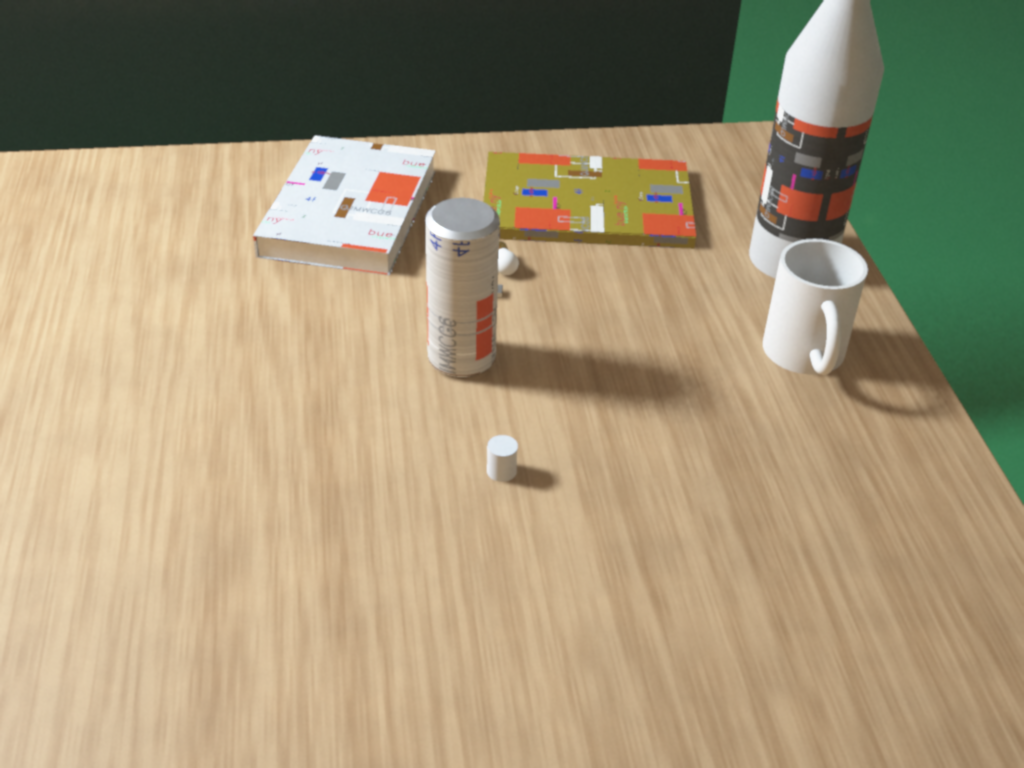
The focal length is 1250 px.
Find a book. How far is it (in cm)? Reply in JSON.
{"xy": [591, 199], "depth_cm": 113.9}
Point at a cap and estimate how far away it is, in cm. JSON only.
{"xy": [502, 458], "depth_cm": 86.4}
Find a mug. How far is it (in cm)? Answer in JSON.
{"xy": [814, 308], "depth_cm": 93.9}
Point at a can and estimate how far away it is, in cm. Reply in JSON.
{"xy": [462, 286], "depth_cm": 90.1}
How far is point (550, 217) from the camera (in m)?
1.115
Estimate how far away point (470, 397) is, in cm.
94.6
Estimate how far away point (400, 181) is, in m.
1.132
